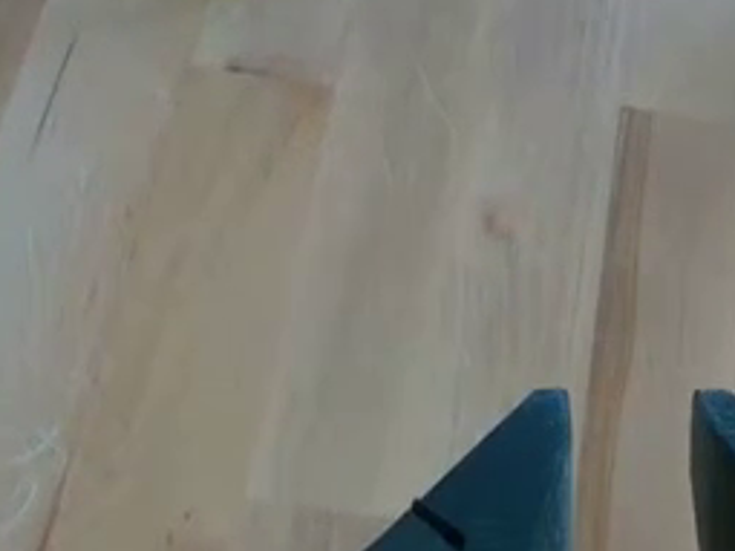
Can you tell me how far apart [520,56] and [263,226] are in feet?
0.312

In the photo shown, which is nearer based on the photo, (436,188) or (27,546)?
(27,546)

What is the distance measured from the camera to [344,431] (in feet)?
0.848

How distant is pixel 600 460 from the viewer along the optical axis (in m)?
0.252

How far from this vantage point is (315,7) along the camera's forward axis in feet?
0.990

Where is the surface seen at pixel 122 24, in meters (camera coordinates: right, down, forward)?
(-0.071, -0.075, 0.302)

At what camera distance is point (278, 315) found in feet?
0.885

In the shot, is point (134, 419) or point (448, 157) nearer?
point (134, 419)

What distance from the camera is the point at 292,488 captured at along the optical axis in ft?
0.834

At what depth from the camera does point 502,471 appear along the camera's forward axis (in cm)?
8.1

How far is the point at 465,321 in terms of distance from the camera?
0.875 feet

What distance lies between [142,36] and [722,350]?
7.70 inches

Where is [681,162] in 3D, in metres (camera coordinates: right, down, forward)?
(0.097, -0.035, 0.280)

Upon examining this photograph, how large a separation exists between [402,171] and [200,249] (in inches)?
2.39

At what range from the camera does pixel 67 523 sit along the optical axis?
0.254 metres

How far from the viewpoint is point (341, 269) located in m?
0.273

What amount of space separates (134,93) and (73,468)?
0.108 m

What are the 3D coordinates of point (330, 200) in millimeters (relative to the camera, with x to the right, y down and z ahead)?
(-10, -22, 281)

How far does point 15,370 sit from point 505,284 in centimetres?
13.1

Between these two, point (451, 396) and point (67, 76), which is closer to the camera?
point (451, 396)

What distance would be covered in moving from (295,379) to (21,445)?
6.9 centimetres
